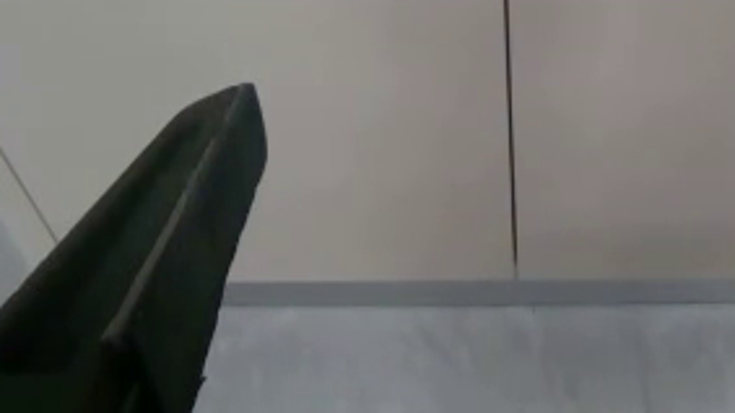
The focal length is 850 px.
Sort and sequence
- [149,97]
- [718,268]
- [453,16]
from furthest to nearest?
1. [718,268]
2. [149,97]
3. [453,16]

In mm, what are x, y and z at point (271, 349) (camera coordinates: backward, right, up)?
(-885, -92, -142)

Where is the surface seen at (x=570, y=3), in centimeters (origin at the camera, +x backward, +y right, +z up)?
(-53.9, 13.4, 13.4)

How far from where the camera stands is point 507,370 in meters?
0.826

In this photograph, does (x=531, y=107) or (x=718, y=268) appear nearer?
(x=531, y=107)

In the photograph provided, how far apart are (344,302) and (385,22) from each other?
15.71 inches

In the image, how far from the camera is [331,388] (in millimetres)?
844

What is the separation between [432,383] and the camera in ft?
2.722

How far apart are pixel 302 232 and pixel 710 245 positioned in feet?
1.165

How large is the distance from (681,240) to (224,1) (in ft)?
1.396

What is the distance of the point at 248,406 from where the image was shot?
846mm

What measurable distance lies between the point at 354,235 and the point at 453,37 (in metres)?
0.230

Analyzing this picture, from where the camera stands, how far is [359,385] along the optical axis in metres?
0.841

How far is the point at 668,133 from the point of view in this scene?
0.615 metres

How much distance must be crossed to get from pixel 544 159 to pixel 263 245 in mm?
259

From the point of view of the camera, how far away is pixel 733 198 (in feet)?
2.168

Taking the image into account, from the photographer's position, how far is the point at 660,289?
82.7 centimetres

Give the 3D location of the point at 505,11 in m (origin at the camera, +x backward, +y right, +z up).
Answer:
(-0.551, 0.092, 0.130)

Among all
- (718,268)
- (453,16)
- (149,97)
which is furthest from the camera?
(718,268)

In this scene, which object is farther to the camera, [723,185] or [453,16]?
[723,185]

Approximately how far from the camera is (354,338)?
0.877 metres

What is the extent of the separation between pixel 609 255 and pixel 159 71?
401 millimetres
